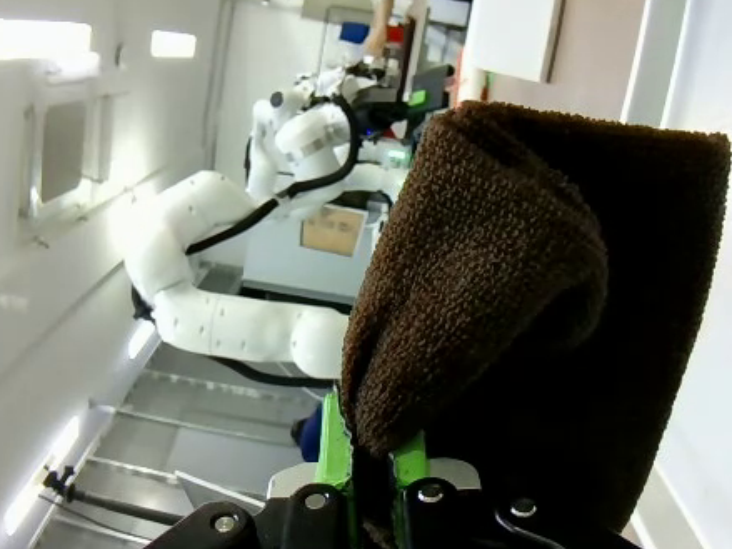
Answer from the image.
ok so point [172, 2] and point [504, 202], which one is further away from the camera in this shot point [172, 2]
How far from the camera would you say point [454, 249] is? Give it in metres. 0.11
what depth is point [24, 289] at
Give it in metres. 2.71
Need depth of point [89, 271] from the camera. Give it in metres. 3.51
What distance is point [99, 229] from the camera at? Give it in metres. 3.56
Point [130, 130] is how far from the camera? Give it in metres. 3.79
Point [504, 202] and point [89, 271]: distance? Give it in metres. 3.83
